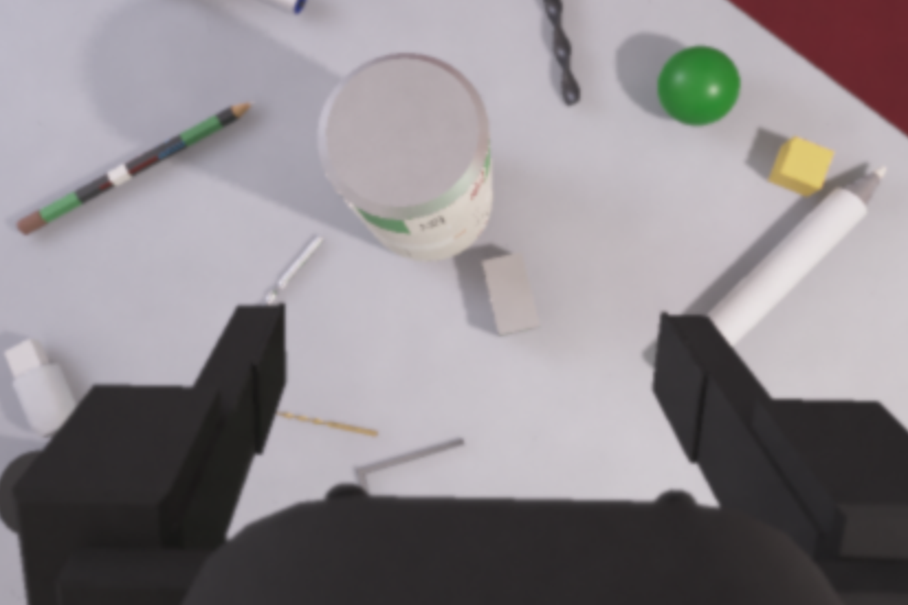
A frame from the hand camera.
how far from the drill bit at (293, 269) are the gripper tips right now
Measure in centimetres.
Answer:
28.2 centimetres.
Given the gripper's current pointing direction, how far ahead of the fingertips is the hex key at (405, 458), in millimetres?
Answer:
212 millimetres.
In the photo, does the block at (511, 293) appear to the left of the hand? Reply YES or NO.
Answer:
NO.
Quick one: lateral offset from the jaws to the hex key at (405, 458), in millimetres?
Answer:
Left: 20 millimetres.
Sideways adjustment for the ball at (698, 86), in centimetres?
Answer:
Right: 11.9 centimetres.
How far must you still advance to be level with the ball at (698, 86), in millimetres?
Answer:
252 millimetres.
